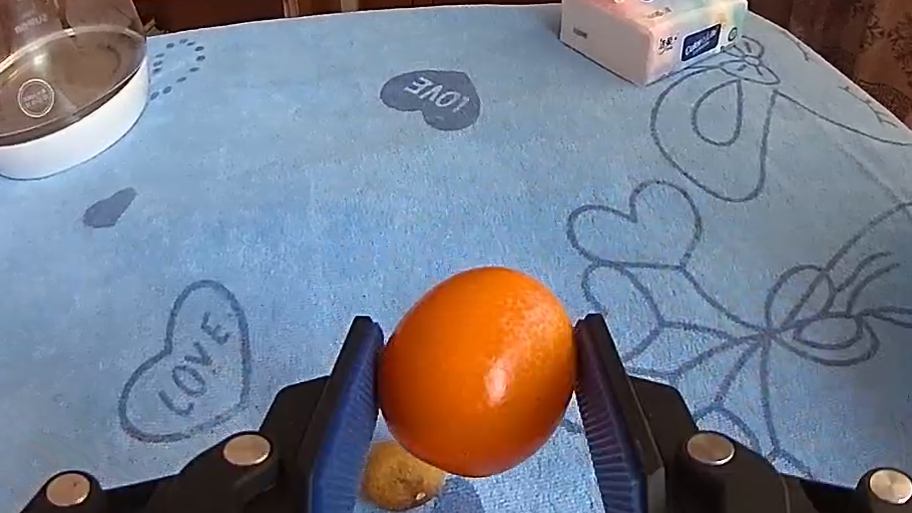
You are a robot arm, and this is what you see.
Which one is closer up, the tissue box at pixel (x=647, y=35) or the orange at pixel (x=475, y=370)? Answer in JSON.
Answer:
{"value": "orange"}
